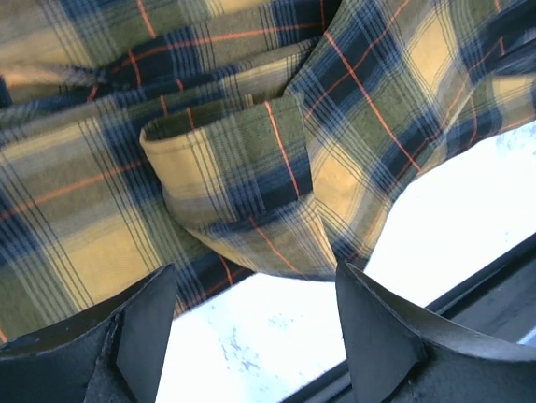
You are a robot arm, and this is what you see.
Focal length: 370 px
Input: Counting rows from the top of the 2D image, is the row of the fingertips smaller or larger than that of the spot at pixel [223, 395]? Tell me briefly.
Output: The row number is smaller for the fingertips.
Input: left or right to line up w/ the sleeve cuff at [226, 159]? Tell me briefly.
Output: For the sleeve cuff at [226, 159], it's left.
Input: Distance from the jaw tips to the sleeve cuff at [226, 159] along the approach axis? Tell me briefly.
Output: Something like 6.9 centimetres.
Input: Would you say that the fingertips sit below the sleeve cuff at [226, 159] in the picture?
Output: Yes.
